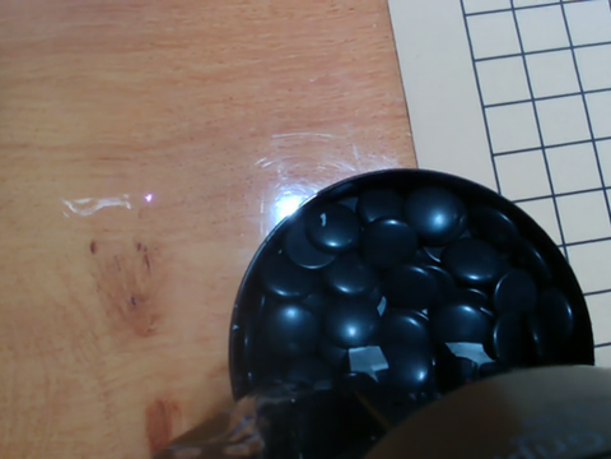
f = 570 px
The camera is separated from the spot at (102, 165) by 0.26 meters.
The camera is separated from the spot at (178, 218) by 0.25 meters.
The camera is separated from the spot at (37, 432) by 0.24 meters.
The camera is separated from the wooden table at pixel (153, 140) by 0.26 meters.
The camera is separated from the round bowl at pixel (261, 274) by 0.21 meters.
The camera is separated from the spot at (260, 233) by 0.25 meters.
